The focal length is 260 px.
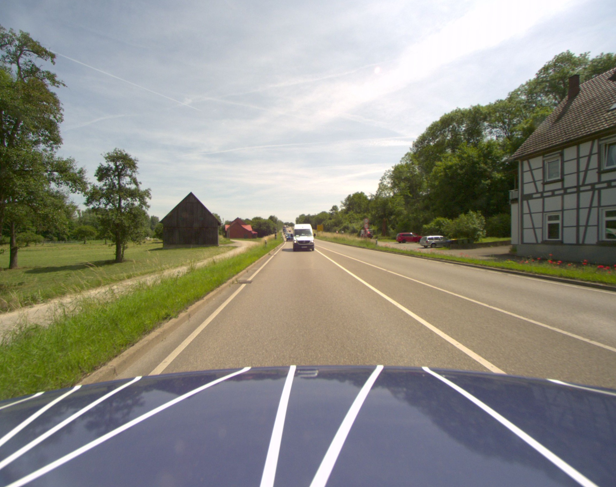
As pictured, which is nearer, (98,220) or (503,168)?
(98,220)

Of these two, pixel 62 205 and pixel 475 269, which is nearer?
pixel 475 269

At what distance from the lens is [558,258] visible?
62.6ft

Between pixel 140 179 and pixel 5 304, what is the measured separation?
71.0ft

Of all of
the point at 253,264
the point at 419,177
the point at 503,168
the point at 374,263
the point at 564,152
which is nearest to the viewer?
the point at 253,264

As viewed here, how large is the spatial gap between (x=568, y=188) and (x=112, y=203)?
37661 millimetres

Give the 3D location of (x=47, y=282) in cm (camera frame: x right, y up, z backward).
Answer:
(-1809, -270, -1684)

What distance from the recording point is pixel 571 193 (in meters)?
18.4

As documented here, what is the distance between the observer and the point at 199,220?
1935 inches

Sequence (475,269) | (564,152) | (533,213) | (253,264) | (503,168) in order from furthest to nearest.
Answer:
(503,168), (533,213), (564,152), (253,264), (475,269)

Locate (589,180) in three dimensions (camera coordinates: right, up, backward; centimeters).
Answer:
(1777, 402, -1740)

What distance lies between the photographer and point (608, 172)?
16.4m

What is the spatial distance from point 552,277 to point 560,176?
15.4m

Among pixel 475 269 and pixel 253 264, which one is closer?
pixel 475 269

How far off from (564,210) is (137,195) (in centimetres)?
3535

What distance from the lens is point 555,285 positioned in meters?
8.15

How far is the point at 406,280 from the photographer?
9.40m

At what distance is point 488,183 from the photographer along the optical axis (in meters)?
42.1

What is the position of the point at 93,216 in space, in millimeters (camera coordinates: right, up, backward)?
(-20719, 2582, -23488)

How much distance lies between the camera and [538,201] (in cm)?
2049

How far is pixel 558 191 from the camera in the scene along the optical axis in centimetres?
1918

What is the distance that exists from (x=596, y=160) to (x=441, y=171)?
35.8m

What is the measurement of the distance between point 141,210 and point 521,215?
125ft
